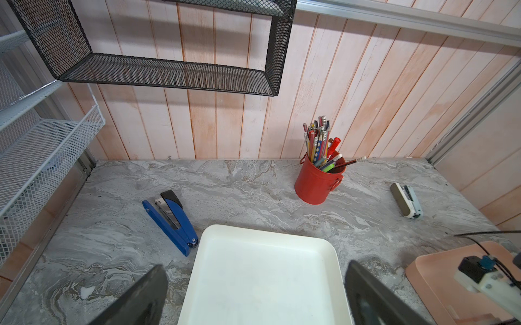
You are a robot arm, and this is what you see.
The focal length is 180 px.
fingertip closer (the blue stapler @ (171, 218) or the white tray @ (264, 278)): The white tray
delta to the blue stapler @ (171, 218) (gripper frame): Left by 17.9 cm, down by 17.7 cm, forward by 23.5 cm
